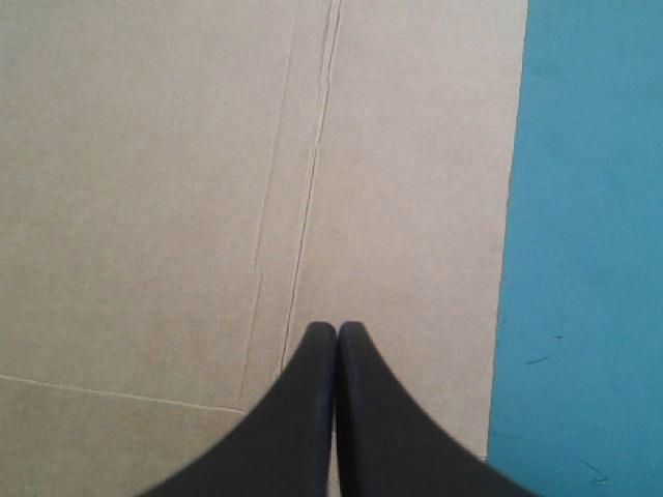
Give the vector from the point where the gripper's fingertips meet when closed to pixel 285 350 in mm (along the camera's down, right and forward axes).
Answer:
(28, -23, 122)

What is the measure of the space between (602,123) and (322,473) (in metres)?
0.26

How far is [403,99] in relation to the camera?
0.27m

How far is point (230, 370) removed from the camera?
0.24 m

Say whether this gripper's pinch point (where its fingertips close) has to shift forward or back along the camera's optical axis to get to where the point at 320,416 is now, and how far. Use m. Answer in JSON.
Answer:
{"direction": "back", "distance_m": 0.043}

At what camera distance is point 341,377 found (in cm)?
9.6

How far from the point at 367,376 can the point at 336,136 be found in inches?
7.35

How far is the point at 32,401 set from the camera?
24.2 centimetres

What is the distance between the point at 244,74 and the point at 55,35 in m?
0.10

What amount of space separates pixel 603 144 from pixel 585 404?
0.13 metres

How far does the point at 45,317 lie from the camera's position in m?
0.25

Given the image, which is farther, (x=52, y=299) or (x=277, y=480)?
(x=52, y=299)

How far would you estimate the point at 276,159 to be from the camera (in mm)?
263

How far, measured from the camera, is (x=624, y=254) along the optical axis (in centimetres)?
25.0

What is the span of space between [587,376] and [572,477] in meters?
0.04

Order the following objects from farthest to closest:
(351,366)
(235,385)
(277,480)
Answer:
1. (235,385)
2. (351,366)
3. (277,480)

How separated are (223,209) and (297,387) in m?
0.18

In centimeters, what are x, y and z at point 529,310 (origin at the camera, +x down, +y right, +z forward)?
(4.1, 9.6, 24.7)

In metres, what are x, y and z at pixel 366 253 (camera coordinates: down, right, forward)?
(0.014, 0.018, 0.252)

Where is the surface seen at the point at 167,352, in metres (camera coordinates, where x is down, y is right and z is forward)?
(0.061, -0.078, 0.245)

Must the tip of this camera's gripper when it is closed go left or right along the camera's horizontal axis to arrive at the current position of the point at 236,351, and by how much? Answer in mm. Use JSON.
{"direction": "left", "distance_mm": 46}

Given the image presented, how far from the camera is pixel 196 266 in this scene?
25.3cm

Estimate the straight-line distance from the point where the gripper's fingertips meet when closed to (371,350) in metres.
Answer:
0.02

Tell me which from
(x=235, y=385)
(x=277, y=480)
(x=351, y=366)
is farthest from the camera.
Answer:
(x=235, y=385)

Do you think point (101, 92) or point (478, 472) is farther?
point (101, 92)

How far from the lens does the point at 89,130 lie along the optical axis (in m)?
0.27

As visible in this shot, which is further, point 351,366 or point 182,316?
point 182,316
